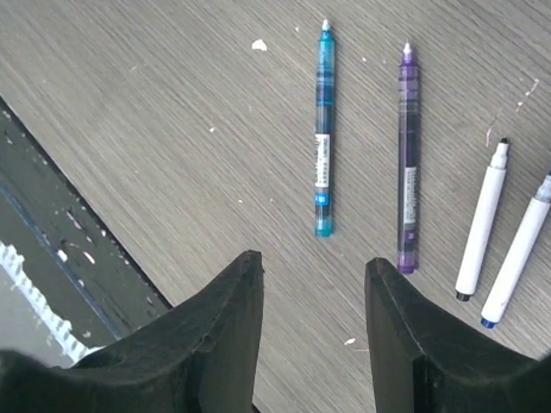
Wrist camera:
[INFO] the teal pen located at (325,139) observed depth (centimeters): 28
[INFO] pixel (212,119) distance from lens (centimeters): 34
[INFO] pixel (227,114) depth estimate (centimeters): 33
[INFO] purple pen pixel: (408,158)
